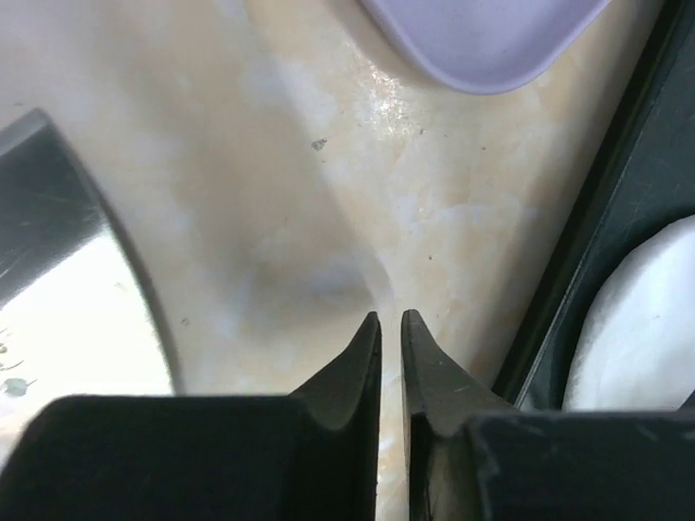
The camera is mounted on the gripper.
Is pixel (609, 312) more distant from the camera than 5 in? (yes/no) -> yes
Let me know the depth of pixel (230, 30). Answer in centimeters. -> approximately 11.6 cm
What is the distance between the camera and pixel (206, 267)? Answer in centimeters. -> approximately 13.6 cm
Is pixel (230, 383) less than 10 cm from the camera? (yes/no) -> no
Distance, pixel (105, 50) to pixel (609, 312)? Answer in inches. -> approximately 7.9 in
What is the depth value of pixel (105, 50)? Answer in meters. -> approximately 0.110 m
